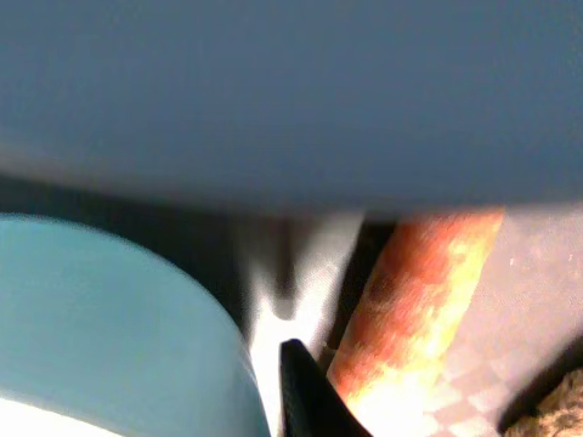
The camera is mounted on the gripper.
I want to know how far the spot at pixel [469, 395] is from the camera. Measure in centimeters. 12.8 centimeters.
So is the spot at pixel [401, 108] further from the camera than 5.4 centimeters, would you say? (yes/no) Yes.
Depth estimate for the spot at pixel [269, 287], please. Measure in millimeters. 98 millimeters.
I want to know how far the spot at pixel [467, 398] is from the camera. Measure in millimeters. 130 millimeters.
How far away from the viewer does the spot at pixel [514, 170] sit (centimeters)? 8.6 centimeters.
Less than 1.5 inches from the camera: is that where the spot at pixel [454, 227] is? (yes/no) No.
